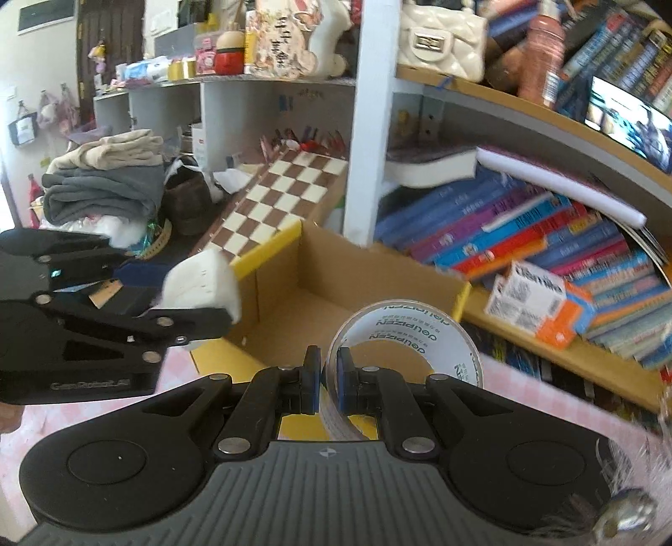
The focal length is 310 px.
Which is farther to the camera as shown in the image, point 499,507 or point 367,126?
point 367,126

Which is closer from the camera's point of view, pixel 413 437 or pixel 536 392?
pixel 413 437

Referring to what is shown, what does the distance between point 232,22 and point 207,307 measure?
0.548 meters

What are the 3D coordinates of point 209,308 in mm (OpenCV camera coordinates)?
(-63, 15, 161)

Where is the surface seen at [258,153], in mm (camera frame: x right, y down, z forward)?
(-163, -308, 709)

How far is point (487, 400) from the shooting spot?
69mm

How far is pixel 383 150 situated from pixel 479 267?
0.228m

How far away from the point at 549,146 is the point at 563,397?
0.420 meters

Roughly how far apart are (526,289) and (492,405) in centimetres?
36.1

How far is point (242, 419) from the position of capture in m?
0.066

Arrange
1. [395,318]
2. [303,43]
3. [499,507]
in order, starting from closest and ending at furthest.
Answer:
1. [499,507]
2. [395,318]
3. [303,43]

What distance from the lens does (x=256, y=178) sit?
19.82 inches

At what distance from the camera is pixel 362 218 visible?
0.413 m

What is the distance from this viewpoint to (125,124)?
0.876 metres

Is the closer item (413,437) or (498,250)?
(413,437)

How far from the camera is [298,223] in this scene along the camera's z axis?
414mm

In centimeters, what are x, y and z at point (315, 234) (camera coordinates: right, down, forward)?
(-1.4, -6.1, 41.6)

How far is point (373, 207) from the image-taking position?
0.402 meters

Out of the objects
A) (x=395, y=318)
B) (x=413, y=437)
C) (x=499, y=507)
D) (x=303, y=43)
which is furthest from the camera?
(x=303, y=43)

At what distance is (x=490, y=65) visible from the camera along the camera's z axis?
0.280 meters

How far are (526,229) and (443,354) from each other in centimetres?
32.0

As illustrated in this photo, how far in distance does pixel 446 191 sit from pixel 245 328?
339 millimetres

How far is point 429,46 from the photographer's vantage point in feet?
0.862
